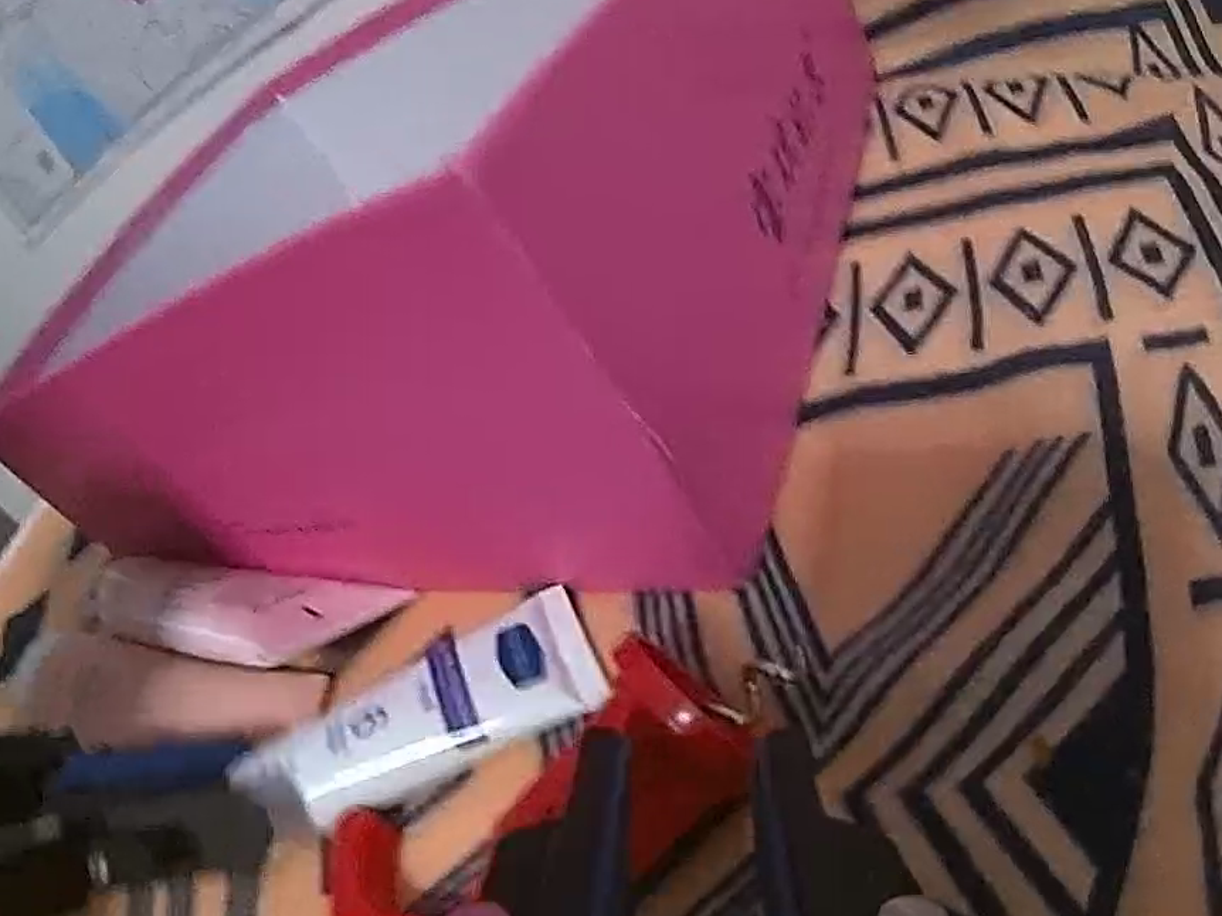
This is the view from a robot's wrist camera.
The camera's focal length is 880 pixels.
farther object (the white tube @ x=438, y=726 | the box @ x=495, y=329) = the white tube
